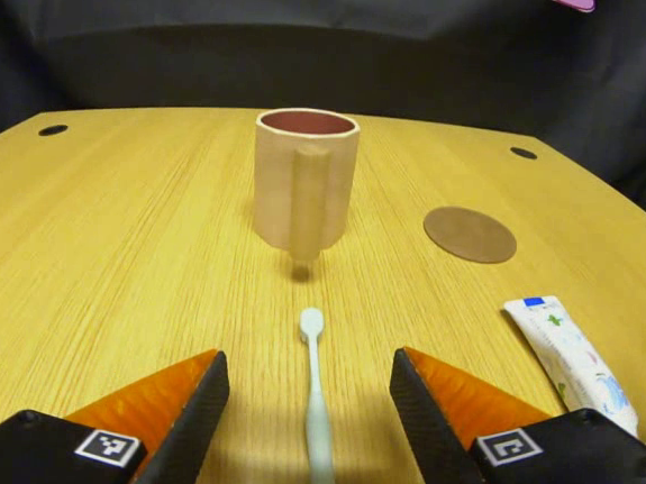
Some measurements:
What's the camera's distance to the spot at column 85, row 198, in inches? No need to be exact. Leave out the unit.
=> 11
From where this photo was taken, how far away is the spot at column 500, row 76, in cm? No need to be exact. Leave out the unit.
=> 56
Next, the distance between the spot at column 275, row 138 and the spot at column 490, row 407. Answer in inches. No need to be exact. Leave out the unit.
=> 8
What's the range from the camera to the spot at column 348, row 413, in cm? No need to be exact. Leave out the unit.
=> 16
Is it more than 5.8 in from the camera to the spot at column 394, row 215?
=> Yep.
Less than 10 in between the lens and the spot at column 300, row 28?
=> Nope.
